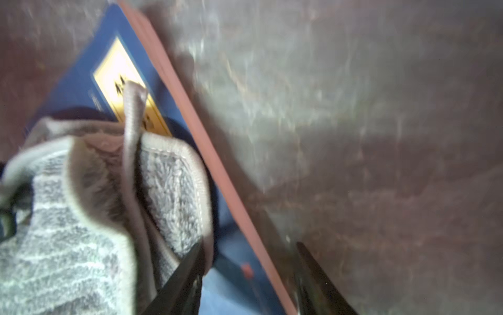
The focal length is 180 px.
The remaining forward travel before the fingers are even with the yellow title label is 48 mm.
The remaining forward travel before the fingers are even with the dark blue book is 46 mm.
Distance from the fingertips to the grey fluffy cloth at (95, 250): 83 mm.
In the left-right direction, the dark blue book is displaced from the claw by 69 mm left.
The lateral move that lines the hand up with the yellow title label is 77 mm left.
